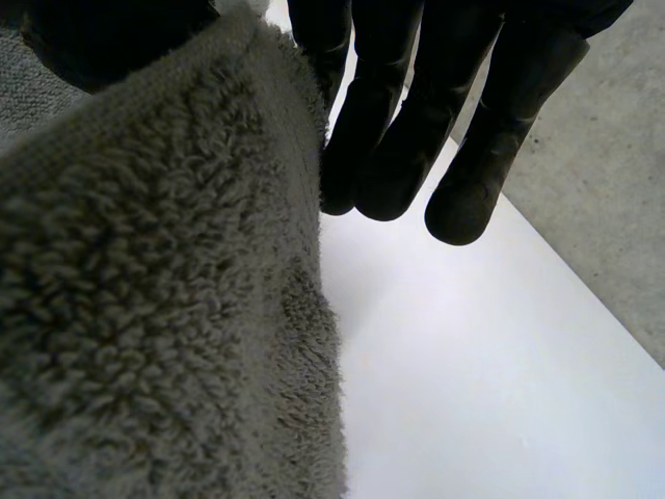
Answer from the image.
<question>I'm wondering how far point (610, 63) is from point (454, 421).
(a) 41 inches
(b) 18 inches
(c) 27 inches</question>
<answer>b</answer>
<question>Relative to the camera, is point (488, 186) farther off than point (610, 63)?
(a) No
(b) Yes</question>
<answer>a</answer>
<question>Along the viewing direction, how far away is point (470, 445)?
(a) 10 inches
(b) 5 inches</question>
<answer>a</answer>
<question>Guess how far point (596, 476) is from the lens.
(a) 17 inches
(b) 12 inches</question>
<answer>b</answer>
